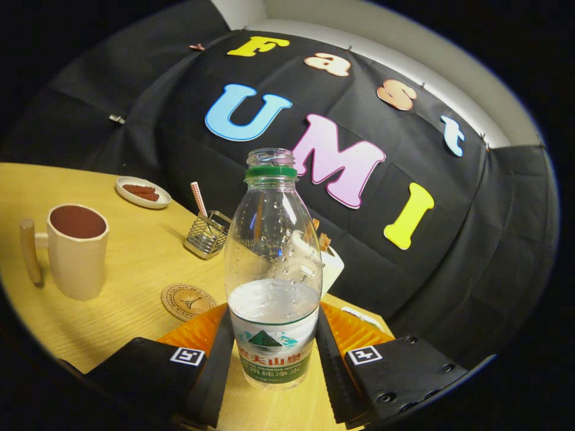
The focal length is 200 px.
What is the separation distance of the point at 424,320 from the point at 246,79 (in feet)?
5.209

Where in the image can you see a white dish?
(143, 192)

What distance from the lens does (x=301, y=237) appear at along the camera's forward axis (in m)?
0.104

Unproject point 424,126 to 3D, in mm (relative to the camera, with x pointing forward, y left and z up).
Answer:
(668, -660, 496)

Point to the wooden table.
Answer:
(127, 269)

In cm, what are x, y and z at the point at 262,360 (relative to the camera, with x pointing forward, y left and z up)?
(9.2, 1.5, -10.7)

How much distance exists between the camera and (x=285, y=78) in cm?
66.2

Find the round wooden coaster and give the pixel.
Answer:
[187, 301]

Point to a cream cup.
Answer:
(75, 251)

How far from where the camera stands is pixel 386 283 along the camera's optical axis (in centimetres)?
68.6

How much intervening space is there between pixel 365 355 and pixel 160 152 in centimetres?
96.5

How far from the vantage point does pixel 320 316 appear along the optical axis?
0.376 ft

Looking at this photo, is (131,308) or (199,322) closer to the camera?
(199,322)

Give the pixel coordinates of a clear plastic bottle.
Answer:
(271,263)

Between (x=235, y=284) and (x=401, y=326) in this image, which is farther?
(x=401, y=326)

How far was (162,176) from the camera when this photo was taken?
0.712m

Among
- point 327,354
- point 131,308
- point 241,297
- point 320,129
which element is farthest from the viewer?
point 320,129

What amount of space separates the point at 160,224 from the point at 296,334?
50.1cm

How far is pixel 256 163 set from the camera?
0.364 feet

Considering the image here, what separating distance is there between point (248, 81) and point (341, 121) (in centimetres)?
46.0

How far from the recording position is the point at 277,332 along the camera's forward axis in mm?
91

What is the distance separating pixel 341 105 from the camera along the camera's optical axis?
2.177 ft

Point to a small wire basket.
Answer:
(207, 234)
